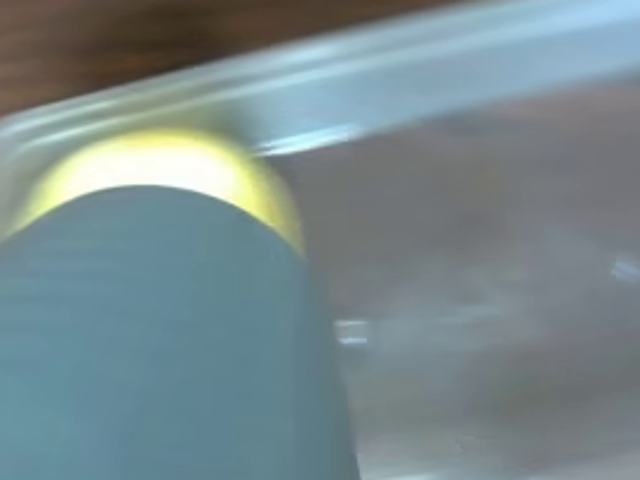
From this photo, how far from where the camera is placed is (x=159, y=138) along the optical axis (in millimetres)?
240

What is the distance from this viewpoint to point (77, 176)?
240 millimetres

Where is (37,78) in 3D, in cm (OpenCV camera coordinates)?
(-11.5, -6.6, 32.5)

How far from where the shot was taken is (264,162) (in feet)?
1.055

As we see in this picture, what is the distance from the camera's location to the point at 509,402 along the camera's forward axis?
32.1 cm

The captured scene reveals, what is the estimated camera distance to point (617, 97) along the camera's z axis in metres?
0.324

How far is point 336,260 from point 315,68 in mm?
79

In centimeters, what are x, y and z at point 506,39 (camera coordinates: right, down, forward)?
(7.8, -8.3, 32.5)

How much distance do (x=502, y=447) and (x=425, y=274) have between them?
0.261 feet

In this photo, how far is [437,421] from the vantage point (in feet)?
1.052

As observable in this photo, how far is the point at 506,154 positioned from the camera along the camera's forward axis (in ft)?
1.060

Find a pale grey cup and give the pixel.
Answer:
(82, 466)

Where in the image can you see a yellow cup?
[157, 181]

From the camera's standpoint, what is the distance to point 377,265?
0.322 meters

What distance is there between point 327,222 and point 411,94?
63mm

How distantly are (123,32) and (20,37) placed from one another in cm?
4.2
